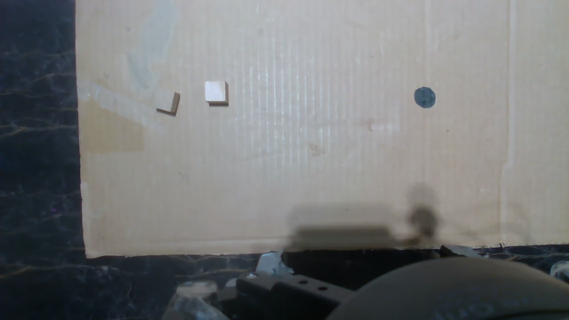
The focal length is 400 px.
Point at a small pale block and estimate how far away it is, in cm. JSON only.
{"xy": [216, 87], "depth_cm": 39.3}
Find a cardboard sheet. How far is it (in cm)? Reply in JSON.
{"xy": [318, 165], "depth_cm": 41.4}
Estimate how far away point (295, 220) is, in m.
0.416
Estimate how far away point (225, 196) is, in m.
0.414
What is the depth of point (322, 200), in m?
0.415
